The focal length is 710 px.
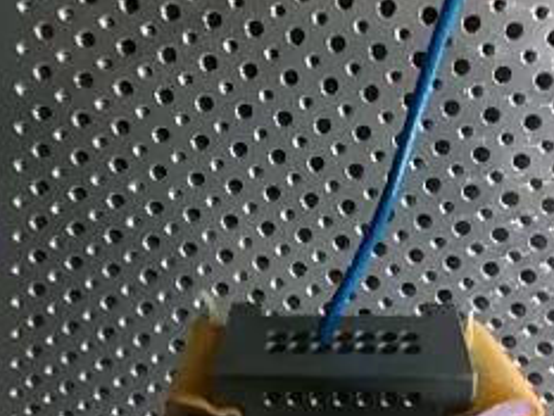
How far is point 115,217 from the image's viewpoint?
1.270 ft

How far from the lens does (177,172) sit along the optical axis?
375 millimetres

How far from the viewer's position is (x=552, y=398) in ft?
1.285

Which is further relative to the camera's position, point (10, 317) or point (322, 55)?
point (10, 317)

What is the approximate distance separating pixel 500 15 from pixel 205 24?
139 millimetres

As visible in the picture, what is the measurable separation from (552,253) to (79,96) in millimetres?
253

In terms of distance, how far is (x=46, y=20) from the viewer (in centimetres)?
36.0

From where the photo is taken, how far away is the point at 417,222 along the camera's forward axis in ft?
1.218

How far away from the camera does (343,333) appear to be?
117 mm

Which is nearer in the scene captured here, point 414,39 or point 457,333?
point 457,333

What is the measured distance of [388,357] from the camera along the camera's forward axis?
112 mm

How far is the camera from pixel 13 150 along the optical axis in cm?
38.3

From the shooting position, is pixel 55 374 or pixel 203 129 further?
pixel 55 374

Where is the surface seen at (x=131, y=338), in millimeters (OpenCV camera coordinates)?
(-82, 74, 410)

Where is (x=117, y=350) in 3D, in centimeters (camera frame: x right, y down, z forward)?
(-9.0, 8.1, 41.4)

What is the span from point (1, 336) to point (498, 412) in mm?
366

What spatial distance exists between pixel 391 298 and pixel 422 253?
3.0 centimetres

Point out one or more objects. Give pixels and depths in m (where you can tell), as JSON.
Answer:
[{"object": "blue cable", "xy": [410, 115]}, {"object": "dark grey connector", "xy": [343, 355], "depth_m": 0.113}]
